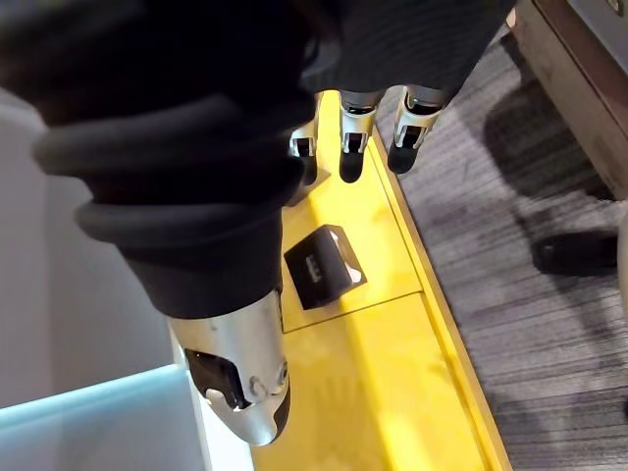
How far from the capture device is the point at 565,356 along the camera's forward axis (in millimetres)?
486

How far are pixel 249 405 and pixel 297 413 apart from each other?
0.528 m

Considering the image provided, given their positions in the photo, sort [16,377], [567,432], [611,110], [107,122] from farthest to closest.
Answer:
[16,377] → [567,432] → [611,110] → [107,122]

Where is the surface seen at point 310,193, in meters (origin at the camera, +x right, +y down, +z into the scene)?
(0.007, -0.094, 0.542)

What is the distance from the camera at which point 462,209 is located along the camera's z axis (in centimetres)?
59.5

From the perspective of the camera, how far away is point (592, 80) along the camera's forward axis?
33.3 centimetres

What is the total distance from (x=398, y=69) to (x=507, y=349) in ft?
2.050

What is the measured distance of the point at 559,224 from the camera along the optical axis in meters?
0.502

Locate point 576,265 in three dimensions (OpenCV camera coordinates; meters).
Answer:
(0.441, 0.033, 0.485)

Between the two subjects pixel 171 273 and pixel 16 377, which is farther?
pixel 16 377

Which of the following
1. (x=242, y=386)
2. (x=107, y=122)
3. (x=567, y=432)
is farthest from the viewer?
(x=567, y=432)

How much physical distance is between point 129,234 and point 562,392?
2.209ft

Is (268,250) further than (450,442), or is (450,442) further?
(450,442)

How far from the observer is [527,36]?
0.467m

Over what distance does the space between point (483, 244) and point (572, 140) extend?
8.57 inches

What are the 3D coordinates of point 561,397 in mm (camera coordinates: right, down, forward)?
(420, 252, 485)

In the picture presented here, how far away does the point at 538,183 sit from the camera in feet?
1.716

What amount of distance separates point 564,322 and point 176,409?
0.963 meters

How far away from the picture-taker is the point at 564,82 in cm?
41.0

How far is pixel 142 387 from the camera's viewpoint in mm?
830

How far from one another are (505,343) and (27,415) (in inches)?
38.68

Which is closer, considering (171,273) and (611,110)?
(171,273)

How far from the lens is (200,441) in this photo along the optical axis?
88.4 centimetres
